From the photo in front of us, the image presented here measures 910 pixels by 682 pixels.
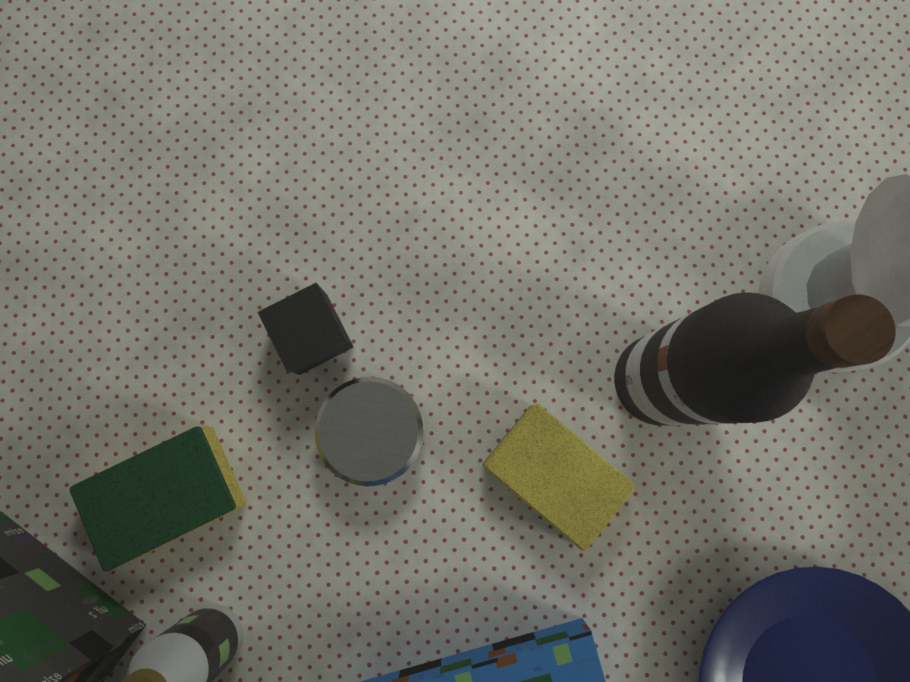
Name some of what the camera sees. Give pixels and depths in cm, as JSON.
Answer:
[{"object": "can", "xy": [369, 431], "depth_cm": 56.8}, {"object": "bottle", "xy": [746, 358], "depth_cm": 38.2}]

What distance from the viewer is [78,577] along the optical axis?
0.58 m

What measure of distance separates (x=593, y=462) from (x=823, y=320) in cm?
27.8

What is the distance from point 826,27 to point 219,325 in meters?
0.59

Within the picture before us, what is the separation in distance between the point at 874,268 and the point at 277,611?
0.50 metres

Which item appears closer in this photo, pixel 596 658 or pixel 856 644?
pixel 596 658

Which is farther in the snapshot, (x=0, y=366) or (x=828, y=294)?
(x=0, y=366)

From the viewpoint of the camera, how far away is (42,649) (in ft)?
1.54

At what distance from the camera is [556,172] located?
631 millimetres

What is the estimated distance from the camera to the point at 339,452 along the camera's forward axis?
1.857ft

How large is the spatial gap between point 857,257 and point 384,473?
0.36 meters

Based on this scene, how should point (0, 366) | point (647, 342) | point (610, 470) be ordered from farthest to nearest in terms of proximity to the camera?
point (0, 366) → point (610, 470) → point (647, 342)

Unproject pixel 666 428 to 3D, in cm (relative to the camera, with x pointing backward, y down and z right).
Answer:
(-60.4, 7.2, 17.5)

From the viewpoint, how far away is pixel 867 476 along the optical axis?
600mm

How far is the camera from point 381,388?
0.57 m

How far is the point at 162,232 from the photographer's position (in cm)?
62.3

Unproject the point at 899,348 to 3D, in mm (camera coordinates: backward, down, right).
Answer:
(-579, 6, 351)

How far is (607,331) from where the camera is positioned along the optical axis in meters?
0.61
